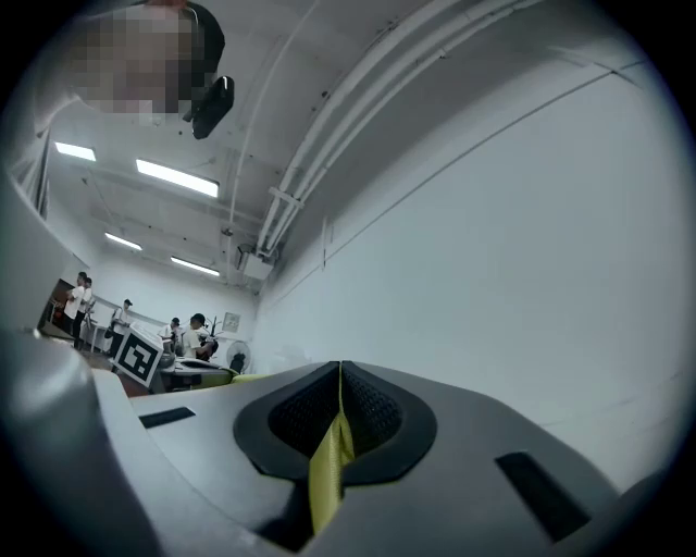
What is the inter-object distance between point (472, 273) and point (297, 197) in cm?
163.7

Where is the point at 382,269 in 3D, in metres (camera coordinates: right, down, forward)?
(0.194, -0.057, 0.890)

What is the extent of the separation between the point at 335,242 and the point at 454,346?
1.223 meters

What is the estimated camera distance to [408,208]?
0.846 metres

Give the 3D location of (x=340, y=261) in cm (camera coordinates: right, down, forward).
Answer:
(-4.9, -14.3, 129.6)

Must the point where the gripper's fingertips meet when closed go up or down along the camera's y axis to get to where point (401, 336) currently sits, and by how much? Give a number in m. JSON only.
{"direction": "down", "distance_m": 0.194}

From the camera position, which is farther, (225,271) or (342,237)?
(225,271)

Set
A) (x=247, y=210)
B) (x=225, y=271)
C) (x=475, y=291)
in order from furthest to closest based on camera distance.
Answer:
1. (x=225, y=271)
2. (x=247, y=210)
3. (x=475, y=291)

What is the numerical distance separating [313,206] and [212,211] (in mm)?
1923

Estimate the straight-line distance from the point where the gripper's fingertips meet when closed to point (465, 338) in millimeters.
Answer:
554

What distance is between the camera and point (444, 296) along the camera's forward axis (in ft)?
1.866

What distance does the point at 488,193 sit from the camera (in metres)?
0.489

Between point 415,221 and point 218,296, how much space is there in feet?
17.290

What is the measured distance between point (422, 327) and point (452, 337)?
129 millimetres

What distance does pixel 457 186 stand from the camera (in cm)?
61.7

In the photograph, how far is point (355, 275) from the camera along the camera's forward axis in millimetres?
1084

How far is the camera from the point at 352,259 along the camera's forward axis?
116.5 centimetres

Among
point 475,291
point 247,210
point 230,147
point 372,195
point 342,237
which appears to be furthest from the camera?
point 247,210

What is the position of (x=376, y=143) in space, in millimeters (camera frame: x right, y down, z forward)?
(317, -1455, 1438)

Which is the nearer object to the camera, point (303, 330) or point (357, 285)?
point (357, 285)

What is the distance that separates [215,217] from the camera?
248.3 cm

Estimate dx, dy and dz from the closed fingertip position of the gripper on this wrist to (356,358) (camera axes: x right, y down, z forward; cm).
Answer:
(5.7, 38.1, 74.4)

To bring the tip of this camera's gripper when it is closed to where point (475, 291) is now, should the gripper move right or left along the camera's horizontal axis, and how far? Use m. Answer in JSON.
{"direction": "right", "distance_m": 0.447}

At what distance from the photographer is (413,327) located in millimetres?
638

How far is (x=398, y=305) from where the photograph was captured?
73.4 centimetres

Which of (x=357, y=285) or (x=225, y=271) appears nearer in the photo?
(x=357, y=285)

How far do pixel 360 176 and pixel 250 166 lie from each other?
5.607 feet
